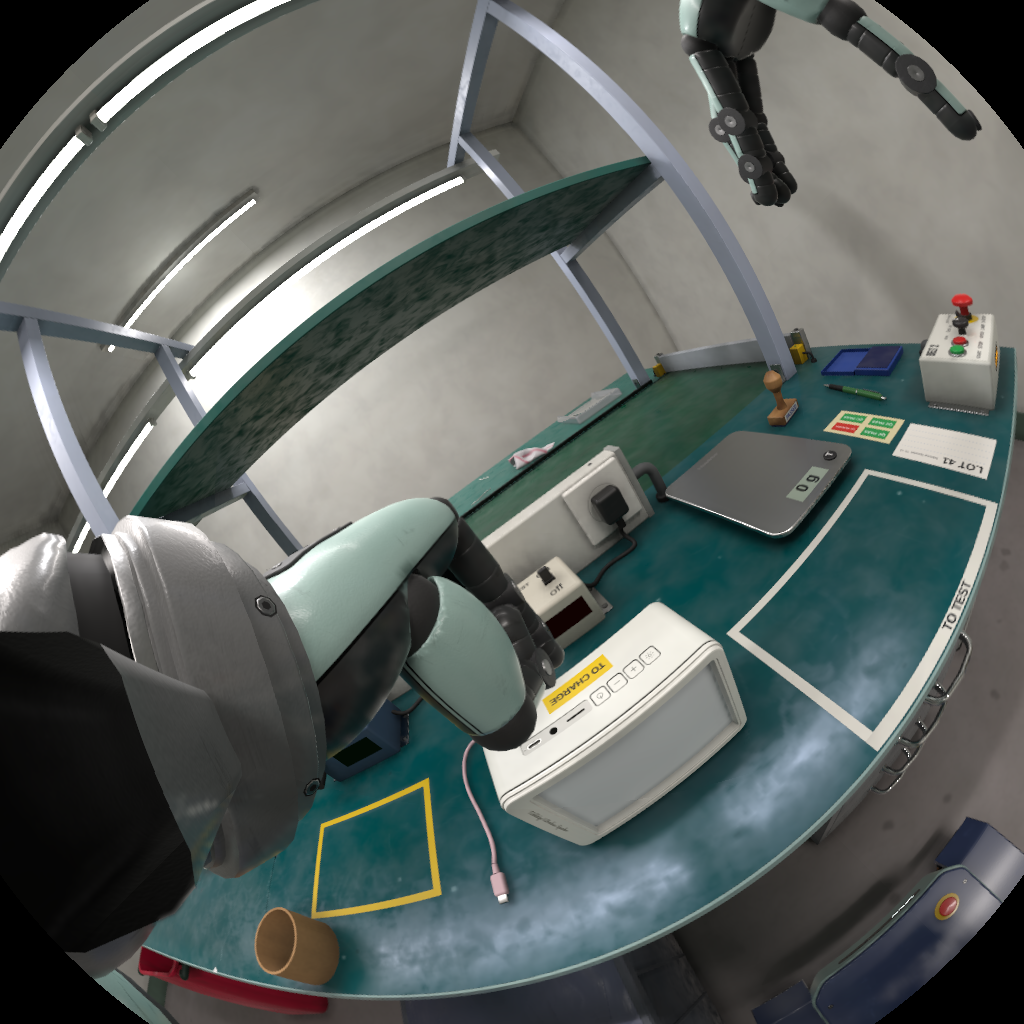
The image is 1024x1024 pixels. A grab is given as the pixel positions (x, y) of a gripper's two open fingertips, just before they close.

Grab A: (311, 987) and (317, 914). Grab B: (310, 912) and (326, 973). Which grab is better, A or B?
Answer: A

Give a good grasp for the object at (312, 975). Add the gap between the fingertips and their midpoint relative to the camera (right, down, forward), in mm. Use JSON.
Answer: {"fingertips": [[312, 988], [318, 914]], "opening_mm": 89, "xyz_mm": [-181, 403, 136]}

